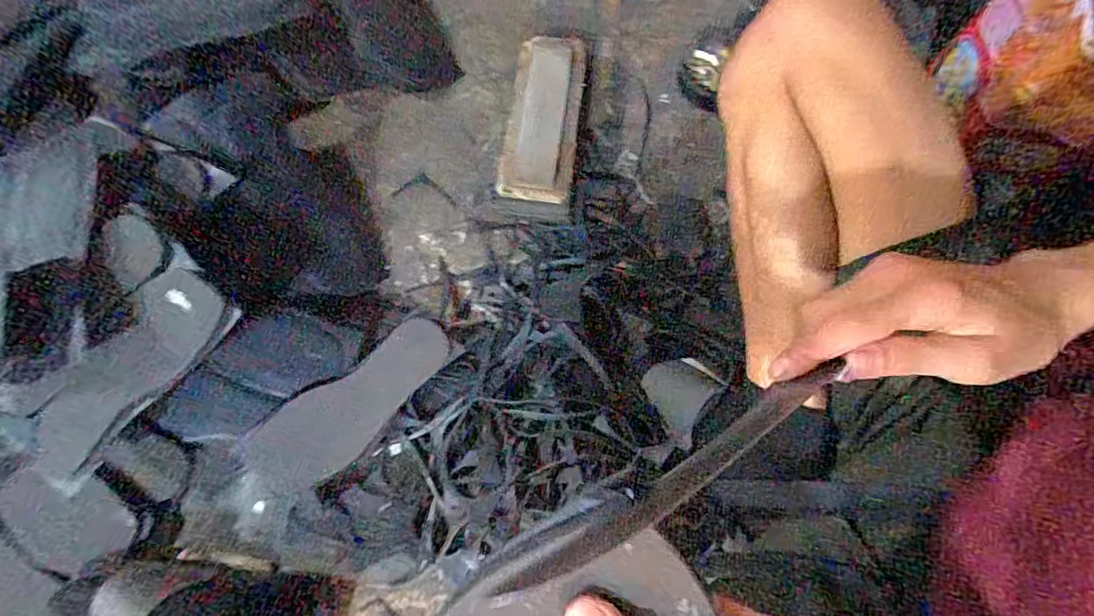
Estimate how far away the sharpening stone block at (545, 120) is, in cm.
65.5
